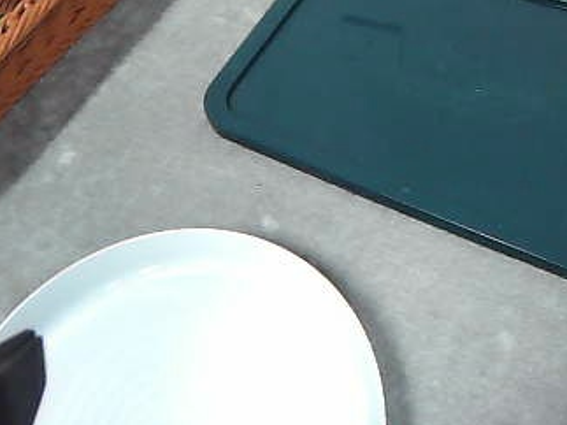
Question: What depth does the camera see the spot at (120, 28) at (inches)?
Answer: 18.9

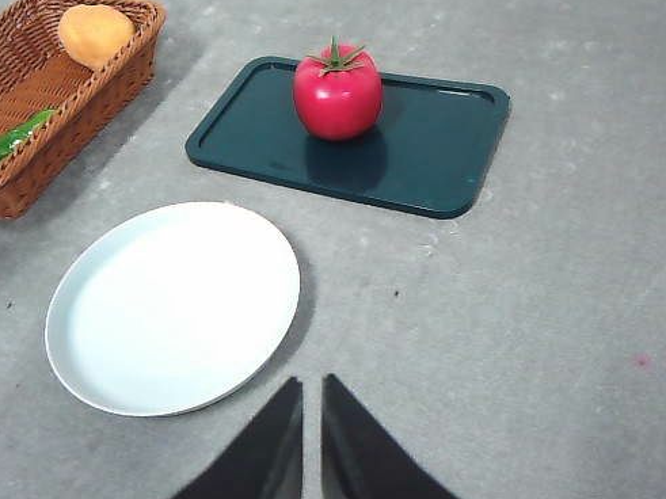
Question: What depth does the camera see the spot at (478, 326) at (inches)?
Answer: 16.4

